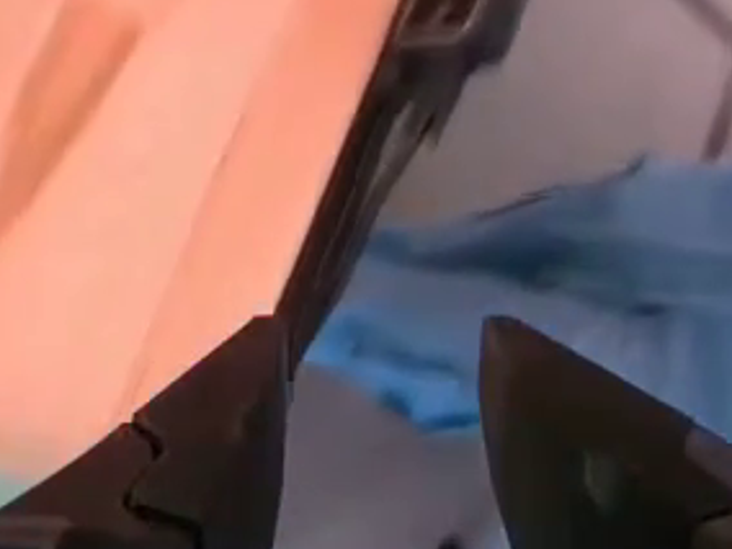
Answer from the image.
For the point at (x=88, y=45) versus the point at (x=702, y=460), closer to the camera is the point at (x=702, y=460).
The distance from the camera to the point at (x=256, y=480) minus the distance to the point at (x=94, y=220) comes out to -23 centimeters.
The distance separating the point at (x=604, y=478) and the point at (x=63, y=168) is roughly 27 centimeters.
